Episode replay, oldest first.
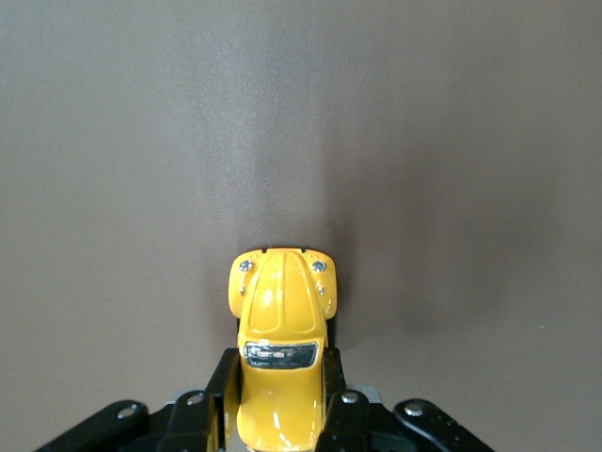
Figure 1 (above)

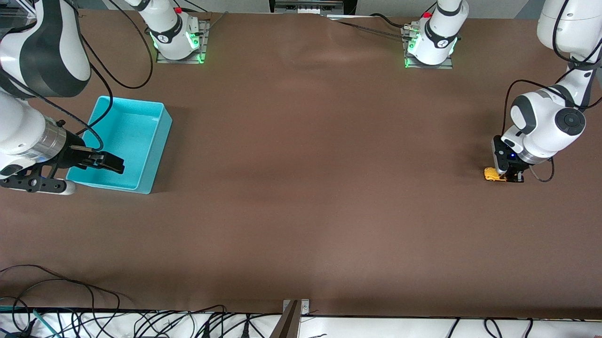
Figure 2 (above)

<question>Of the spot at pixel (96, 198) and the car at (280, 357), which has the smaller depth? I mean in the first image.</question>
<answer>car at (280, 357)</answer>
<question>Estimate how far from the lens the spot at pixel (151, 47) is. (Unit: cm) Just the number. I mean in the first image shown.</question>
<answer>15.1</answer>
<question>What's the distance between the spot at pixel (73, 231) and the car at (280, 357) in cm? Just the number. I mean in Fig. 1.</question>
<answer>11.4</answer>
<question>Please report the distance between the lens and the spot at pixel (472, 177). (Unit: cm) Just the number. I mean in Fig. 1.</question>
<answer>15.6</answer>
